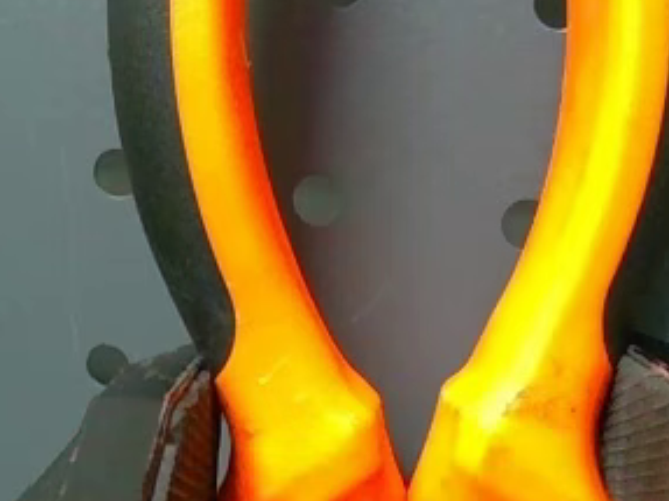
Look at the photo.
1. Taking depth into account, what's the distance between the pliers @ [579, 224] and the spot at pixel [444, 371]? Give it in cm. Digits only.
3.1
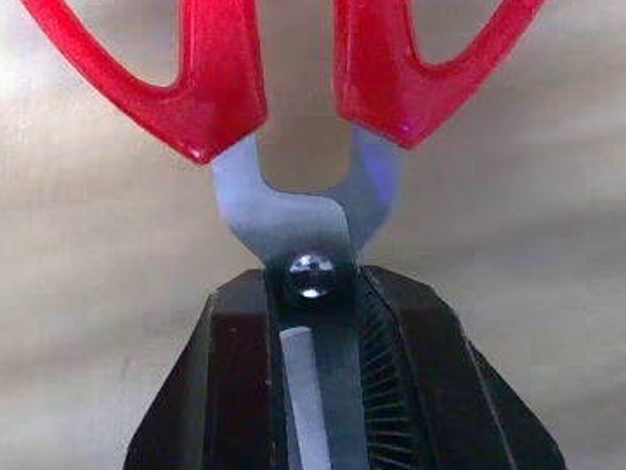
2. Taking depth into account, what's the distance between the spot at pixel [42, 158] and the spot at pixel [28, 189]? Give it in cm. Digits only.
0.6
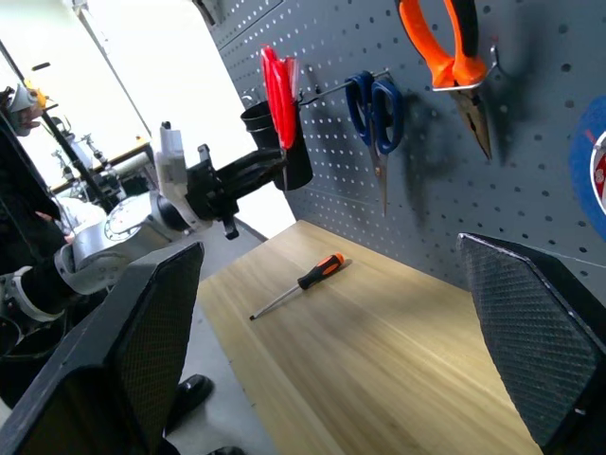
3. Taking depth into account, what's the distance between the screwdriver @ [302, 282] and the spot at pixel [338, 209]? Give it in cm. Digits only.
15.0
